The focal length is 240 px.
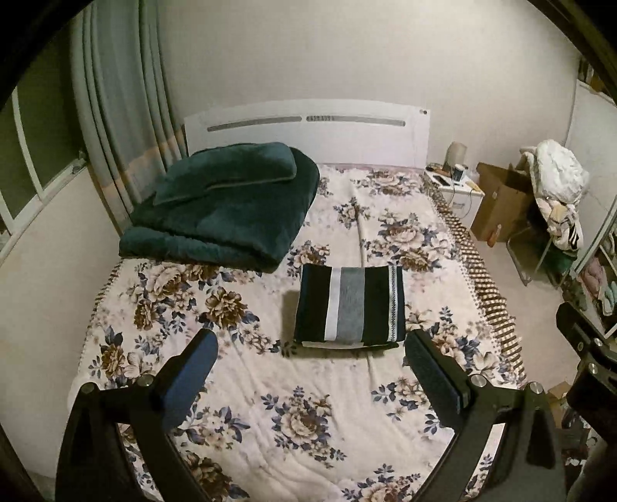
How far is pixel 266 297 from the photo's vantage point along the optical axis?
0.78 metres

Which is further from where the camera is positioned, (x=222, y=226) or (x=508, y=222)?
(x=508, y=222)

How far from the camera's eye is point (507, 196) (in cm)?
128.8

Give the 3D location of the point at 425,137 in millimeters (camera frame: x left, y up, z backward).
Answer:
(-842, 909, -1398)

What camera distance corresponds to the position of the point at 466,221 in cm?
151.6

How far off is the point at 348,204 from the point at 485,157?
150.6 centimetres

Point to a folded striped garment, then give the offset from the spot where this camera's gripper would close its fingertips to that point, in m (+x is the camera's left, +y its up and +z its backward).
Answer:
(348, 304), offset (-0.100, -0.077, -0.466)

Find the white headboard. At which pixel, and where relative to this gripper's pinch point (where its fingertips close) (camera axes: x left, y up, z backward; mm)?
[308, 135], offset (11, 905, -1331)

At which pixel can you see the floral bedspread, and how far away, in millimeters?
[239,393], 548 millimeters

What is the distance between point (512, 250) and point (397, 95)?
162.7 centimetres

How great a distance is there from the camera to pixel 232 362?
0.61 meters

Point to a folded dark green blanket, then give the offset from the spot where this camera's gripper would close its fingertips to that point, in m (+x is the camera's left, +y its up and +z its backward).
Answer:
(227,208), offset (0.321, 0.241, -0.728)

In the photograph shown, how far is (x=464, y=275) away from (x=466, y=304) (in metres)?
0.15

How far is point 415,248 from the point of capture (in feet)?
3.03

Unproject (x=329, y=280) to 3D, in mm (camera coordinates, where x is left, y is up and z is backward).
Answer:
(-52, -50, -641)

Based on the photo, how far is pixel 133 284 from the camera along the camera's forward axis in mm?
787

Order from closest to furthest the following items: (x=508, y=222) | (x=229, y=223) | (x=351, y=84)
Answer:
1. (x=229, y=223)
2. (x=351, y=84)
3. (x=508, y=222)

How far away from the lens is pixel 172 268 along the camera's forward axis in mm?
850

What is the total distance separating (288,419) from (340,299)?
349mm

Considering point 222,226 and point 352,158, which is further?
point 352,158

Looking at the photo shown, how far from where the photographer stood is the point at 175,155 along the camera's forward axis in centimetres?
145.9
